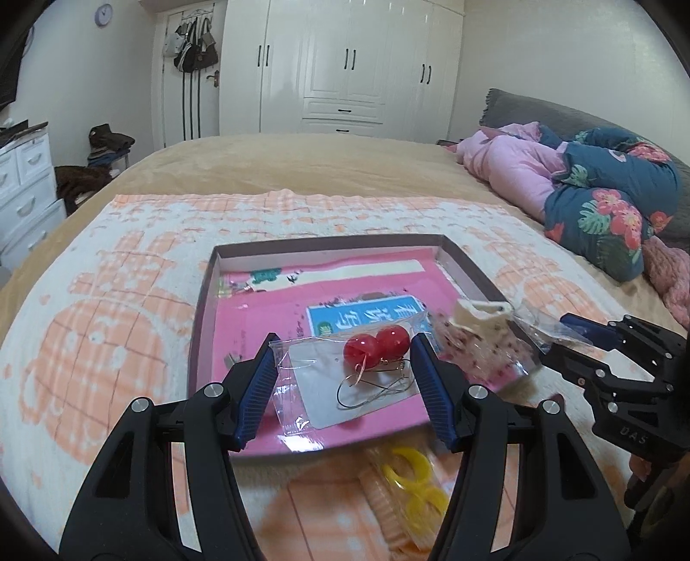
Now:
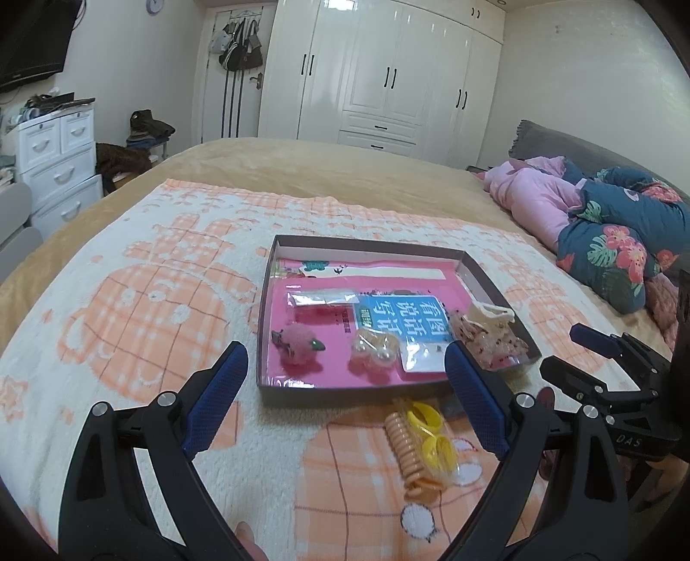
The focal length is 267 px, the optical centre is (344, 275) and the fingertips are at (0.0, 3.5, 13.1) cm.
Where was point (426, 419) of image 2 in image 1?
[412, 466]
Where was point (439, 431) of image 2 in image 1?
[427, 484]
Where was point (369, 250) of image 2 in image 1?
[328, 248]
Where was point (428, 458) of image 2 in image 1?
[414, 526]
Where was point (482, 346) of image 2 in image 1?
[475, 358]
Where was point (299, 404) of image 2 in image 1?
[251, 461]
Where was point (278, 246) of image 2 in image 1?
[219, 259]
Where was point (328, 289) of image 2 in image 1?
[280, 304]
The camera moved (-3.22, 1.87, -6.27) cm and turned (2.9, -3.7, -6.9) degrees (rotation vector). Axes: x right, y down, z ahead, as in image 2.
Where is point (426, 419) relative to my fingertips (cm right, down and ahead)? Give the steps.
Same point in image 1: (412, 466)
Lens distortion: too large to triangulate
Depth ≈ 19.0 cm
Right of the camera ≈ 6.8 cm
Down from the camera ≈ 12.0 cm
From the fingertips = (right, down, depth) - fingertips = (6.8, 12.0, 19.0) - (0.0, 3.5, 13.1) = (6.8, 8.5, 5.9) cm
Is that point where the fingertips would close? no
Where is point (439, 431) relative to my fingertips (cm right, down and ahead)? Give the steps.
Same point in image 1: (427, 484)
Lens distortion: too large to triangulate
Depth ≈ 17.2 cm
Right of the camera ≈ 7.4 cm
Down from the camera ≈ 12.2 cm
From the fingertips = (right, down, depth) - fingertips = (7.4, 12.2, 17.2) - (0.0, 3.5, 13.1) = (7.4, 8.7, 4.1) cm
Is that point where the fingertips would close? no
